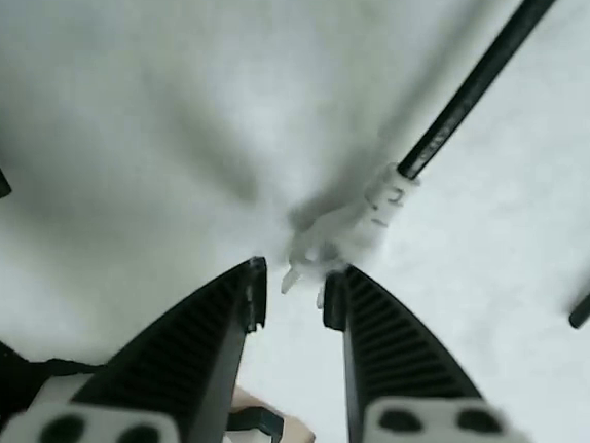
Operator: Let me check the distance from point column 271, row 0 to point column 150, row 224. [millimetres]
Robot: roughly 74 mm
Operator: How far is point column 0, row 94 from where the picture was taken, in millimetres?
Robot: roughly 117 mm
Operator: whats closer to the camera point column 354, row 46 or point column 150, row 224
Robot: point column 354, row 46
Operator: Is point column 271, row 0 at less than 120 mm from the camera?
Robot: yes
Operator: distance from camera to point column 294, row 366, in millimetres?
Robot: roughly 175 mm
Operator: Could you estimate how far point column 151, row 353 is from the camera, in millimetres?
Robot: roughly 95 mm
